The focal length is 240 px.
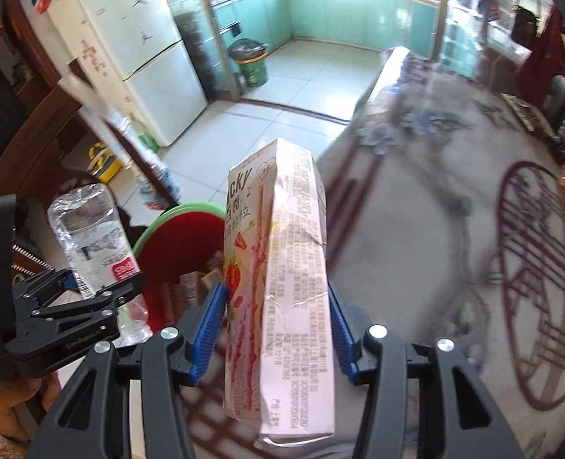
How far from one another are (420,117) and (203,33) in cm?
156.0

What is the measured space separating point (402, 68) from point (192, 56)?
1.606 metres

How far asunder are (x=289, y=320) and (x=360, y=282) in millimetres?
148

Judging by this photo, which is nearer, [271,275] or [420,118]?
[271,275]

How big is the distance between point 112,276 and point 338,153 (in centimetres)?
27.8

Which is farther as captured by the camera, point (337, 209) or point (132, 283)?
point (337, 209)

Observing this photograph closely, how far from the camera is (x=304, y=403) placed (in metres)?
0.066

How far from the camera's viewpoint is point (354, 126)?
30.2cm

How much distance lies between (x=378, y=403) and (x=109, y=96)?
5.909 feet

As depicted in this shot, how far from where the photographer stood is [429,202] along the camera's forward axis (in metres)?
0.238

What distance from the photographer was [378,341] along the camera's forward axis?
0.236 ft

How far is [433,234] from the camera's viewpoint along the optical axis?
22.1cm

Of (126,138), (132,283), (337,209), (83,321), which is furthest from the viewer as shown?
(126,138)

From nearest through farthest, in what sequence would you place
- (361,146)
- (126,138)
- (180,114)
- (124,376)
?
(124,376), (361,146), (126,138), (180,114)

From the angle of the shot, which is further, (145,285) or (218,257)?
(218,257)

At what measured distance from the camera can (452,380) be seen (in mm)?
48

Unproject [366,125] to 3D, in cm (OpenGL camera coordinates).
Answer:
(11.9, 14.5, -29.9)

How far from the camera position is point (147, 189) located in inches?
22.00

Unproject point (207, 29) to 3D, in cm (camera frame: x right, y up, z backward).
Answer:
(-46.7, 128.6, -106.8)

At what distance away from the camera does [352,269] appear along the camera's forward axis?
219 millimetres

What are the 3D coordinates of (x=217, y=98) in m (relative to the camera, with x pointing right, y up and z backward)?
(-0.507, 1.030, -1.631)

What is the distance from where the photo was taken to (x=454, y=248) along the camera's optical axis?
21.0 centimetres

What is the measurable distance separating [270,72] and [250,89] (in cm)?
31.1
